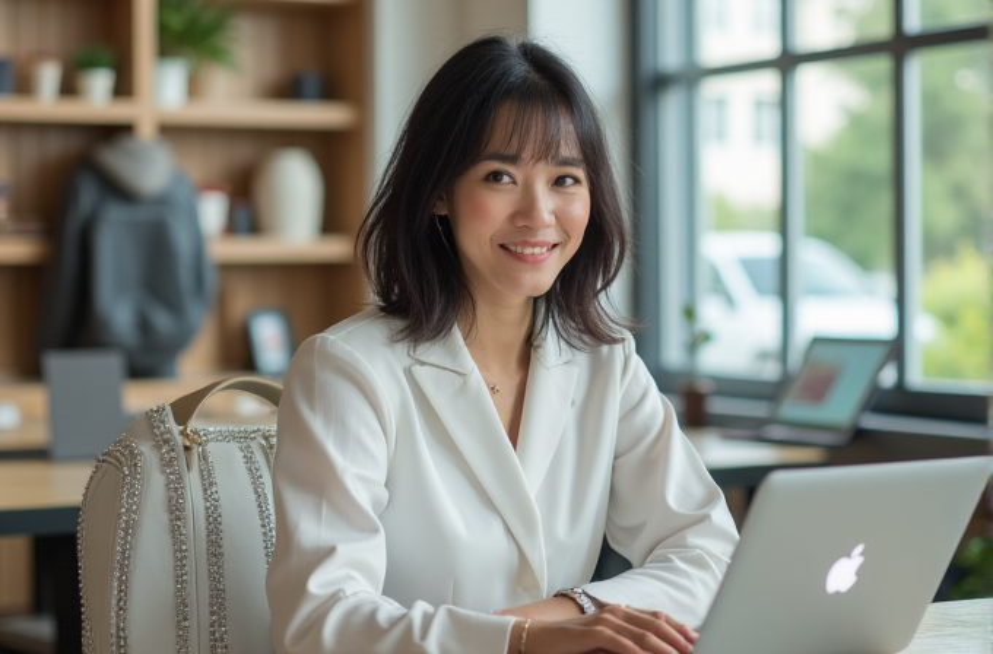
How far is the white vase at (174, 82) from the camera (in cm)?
471.5
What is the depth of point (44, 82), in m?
4.52
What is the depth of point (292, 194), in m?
4.96
